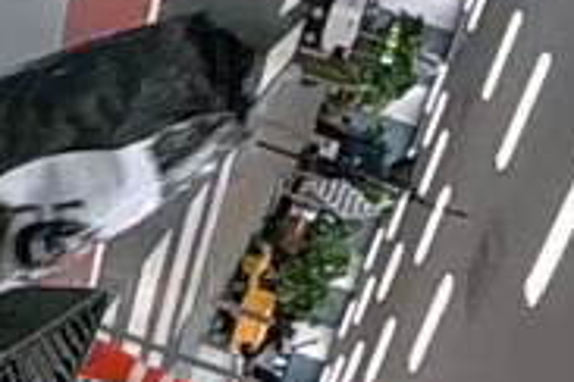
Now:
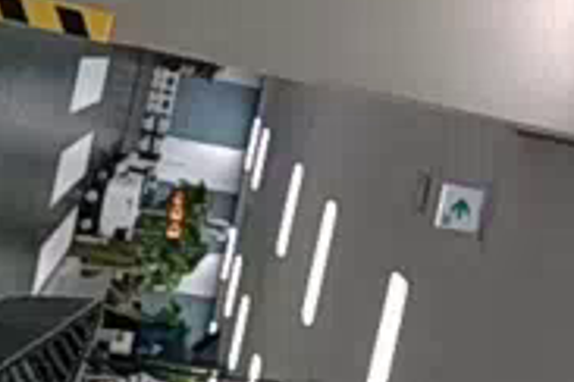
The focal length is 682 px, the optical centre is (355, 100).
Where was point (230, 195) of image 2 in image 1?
[446, 32]
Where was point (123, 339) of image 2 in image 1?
[330, 147]
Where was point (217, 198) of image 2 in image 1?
[433, 34]
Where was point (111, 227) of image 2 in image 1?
[331, 44]
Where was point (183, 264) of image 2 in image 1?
[392, 90]
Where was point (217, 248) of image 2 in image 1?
[426, 81]
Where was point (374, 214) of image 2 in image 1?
out of view
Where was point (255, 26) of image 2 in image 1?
out of view
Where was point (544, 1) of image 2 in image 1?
out of view
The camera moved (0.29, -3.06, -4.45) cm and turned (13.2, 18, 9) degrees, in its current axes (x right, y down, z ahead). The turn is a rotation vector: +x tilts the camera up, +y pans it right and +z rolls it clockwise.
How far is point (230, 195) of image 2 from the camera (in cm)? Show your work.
Match in image 1: (446, 32)
Lens distortion: small
Corrected for the turn = (446, 32) rotated by (-13.2, -18, -9) degrees = (230, 194)
Parallax in y = 194 - 195 = -1 px, too small to triangulate
Estimated depth ~ 1035.6 cm
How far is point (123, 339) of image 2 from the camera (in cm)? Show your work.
Match in image 1: (330, 147)
Lens distortion: small
Corrected for the turn = (330, 147) rotated by (-13.2, -18, -9) degrees = (121, 341)
Parallax in x = 121 - 123 = -2 px, too small to triangulate
Estimated depth ~ 992.0 cm
